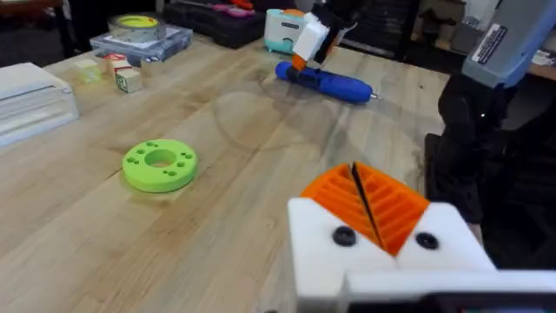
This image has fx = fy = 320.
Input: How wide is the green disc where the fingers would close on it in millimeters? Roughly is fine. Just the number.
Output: 86
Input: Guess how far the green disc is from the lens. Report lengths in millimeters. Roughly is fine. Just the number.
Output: 417
